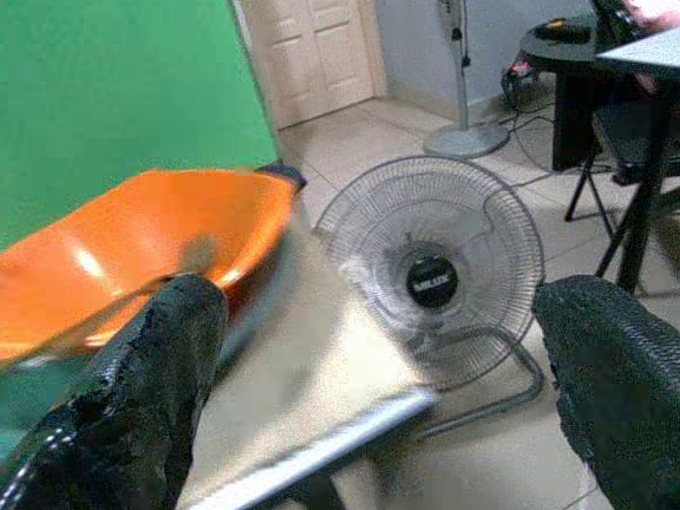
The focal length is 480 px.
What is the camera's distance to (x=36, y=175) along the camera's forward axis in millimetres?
417

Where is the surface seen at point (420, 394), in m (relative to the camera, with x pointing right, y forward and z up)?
(0.040, 0.241, -0.070)

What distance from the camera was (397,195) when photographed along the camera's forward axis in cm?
84.9

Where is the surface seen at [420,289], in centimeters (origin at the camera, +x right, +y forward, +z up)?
(13.5, 80.3, -5.9)

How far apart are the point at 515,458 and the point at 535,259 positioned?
1.212 feet

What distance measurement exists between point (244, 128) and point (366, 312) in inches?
10.25

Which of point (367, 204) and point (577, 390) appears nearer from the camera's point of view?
point (577, 390)

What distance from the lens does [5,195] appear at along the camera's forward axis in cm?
41.4

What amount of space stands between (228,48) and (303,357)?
11.96 inches

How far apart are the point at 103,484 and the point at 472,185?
2.708 ft

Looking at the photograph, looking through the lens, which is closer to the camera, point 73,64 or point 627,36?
point 73,64

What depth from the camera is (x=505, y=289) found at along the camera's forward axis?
85.2 cm

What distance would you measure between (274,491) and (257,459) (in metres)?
0.019

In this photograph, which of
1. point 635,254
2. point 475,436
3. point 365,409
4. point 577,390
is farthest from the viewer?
point 475,436

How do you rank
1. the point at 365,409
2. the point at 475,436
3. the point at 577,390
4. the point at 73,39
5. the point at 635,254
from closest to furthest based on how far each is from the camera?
1. the point at 577,390
2. the point at 365,409
3. the point at 73,39
4. the point at 635,254
5. the point at 475,436

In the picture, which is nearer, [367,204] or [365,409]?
[365,409]

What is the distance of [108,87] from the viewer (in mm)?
410

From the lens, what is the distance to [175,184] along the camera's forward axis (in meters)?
0.350

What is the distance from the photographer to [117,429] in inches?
2.49

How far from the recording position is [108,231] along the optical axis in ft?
1.146

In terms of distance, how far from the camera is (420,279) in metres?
0.807

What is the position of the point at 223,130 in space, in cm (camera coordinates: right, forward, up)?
(-11.3, 46.5, 12.1)

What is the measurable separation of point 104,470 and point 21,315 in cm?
29.8
